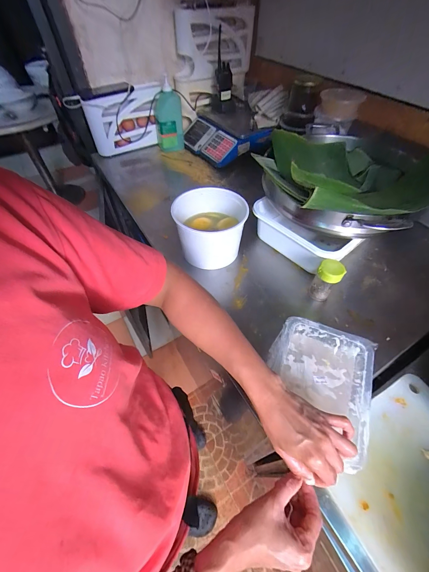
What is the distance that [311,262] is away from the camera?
543mm

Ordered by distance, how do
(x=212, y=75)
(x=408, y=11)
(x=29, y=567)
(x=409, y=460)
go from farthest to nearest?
1. (x=212, y=75)
2. (x=408, y=11)
3. (x=409, y=460)
4. (x=29, y=567)

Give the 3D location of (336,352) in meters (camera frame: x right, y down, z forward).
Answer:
(0.199, 0.108, 0.409)

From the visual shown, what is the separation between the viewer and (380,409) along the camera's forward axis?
416 mm

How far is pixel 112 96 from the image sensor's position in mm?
760

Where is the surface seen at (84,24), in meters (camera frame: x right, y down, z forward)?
(-0.338, -0.683, 0.654)

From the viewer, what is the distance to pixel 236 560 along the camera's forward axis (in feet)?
0.837

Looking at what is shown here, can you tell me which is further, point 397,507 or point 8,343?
point 397,507

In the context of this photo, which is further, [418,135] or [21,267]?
[418,135]

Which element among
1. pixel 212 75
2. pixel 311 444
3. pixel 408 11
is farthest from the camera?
pixel 212 75

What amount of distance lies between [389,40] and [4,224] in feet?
3.127

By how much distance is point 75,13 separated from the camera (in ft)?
2.092

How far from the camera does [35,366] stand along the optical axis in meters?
0.157

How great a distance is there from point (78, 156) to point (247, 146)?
3.753 ft

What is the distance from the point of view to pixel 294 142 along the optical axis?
0.631 m

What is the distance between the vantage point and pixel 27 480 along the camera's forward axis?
143mm

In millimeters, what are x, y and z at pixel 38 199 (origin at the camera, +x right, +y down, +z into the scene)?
(-138, -68, 196)

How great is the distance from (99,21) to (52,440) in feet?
3.103

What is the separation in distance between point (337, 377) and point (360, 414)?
5.5 centimetres

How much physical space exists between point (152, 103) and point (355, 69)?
0.629 metres

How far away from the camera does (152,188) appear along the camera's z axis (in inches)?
32.19

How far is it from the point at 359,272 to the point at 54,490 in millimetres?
619

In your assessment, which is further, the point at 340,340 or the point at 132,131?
the point at 132,131
